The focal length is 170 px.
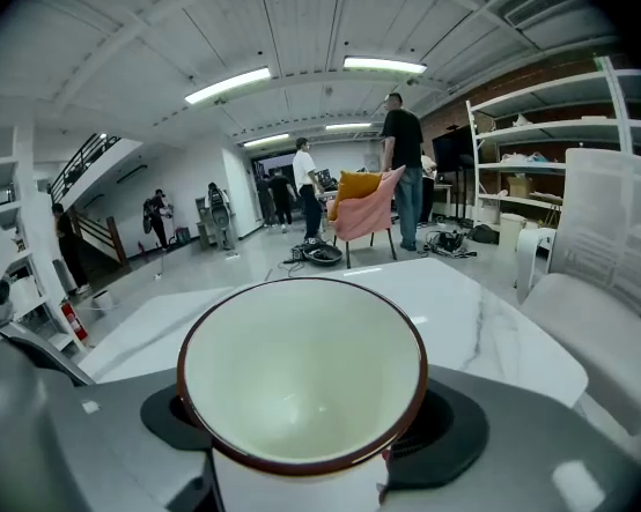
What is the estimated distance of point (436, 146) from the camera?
2.925 meters

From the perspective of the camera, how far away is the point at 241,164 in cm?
476.6

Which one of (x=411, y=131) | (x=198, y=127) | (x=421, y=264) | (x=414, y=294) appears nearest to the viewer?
(x=414, y=294)

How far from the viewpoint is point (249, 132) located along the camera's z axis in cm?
408.7

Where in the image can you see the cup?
(303,394)

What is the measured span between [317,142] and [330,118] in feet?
3.557

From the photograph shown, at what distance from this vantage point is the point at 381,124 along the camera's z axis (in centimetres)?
456.8

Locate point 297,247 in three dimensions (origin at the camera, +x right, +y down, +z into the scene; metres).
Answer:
(-0.252, -0.092, 1.954)

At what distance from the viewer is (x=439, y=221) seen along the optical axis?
10.207ft

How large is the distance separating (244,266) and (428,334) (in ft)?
7.172

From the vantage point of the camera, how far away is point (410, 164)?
5.420ft

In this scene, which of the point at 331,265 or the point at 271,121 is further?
the point at 271,121

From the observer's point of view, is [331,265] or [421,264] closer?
[421,264]

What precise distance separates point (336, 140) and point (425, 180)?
3701mm

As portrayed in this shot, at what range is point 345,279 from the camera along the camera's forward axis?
45.7 cm

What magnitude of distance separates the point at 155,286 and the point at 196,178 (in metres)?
2.978

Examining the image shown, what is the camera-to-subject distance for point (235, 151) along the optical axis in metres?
4.373

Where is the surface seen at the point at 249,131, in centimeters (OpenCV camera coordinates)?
(-184.7, -344.7, 406.7)
